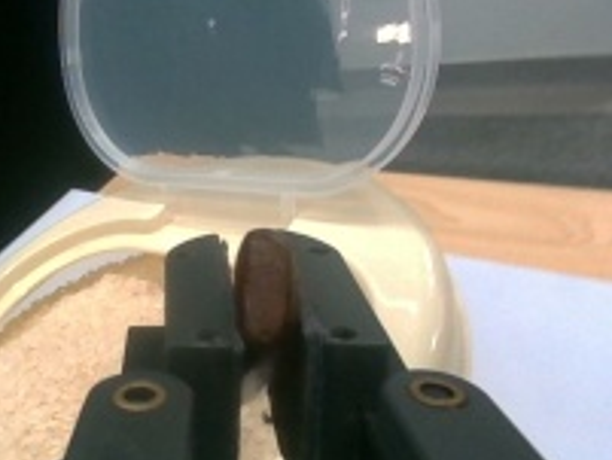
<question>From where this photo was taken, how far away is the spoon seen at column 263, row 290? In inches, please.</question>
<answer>3.8 inches</answer>
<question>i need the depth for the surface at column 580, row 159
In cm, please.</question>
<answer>154.8 centimetres</answer>
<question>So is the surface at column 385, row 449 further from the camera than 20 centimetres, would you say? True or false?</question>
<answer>false</answer>
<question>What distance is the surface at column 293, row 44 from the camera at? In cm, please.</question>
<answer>21.6 centimetres</answer>
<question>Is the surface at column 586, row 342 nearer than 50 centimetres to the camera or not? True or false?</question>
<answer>true</answer>
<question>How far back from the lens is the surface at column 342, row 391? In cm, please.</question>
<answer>8.1 centimetres</answer>
